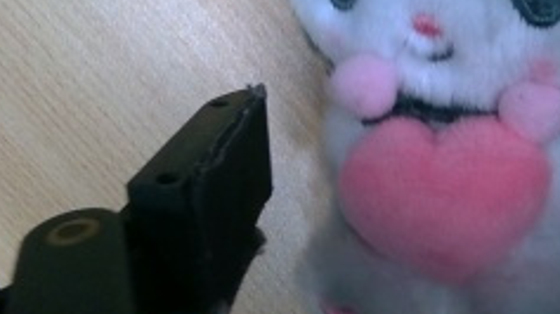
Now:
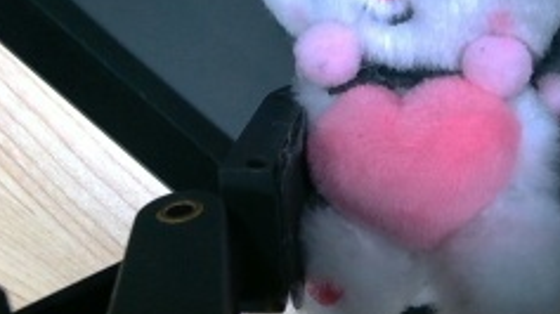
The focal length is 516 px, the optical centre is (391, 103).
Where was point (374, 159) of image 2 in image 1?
moved
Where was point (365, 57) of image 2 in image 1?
moved
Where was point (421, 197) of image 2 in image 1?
moved
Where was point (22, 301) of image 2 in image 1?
out of view
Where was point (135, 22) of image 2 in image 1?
out of view
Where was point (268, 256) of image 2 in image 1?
on the gripper
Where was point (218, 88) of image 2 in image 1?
out of view
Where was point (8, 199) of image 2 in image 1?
out of view
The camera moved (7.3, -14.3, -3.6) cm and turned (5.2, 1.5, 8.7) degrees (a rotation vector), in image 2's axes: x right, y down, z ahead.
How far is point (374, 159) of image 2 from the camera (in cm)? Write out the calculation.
Same point in image 1: it moved, so can't triangulate
Estimated depth ≈ 7.5 cm
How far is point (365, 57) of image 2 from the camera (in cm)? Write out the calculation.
Same point in image 1: it moved, so can't triangulate
Estimated depth ≈ 8.0 cm
